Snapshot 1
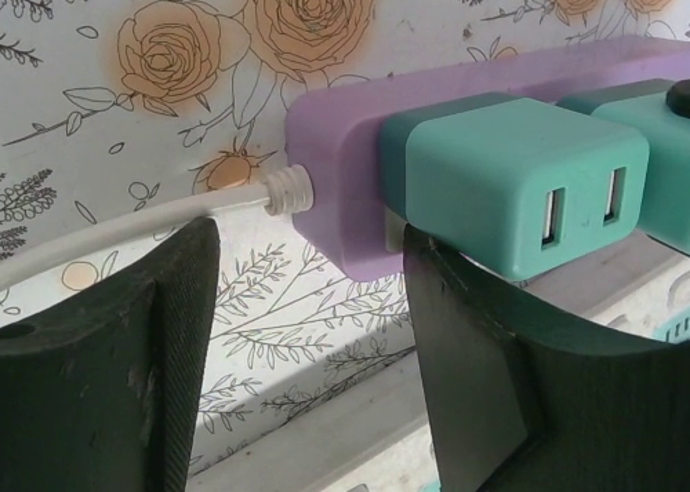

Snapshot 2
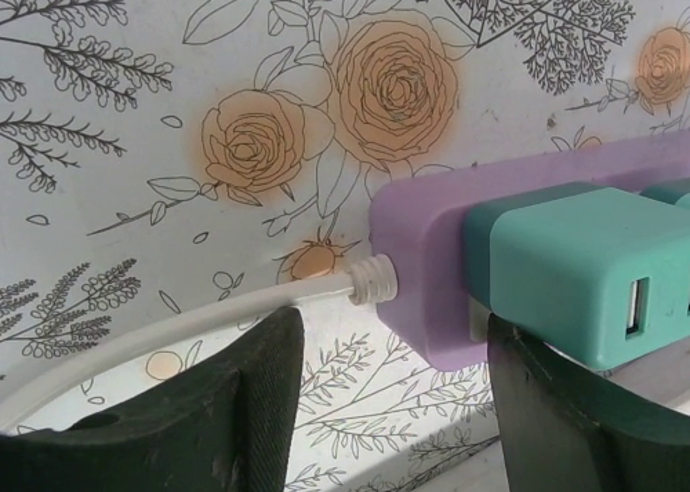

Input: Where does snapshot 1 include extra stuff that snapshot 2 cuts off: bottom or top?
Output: Bottom
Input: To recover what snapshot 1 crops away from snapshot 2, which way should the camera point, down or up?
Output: Up
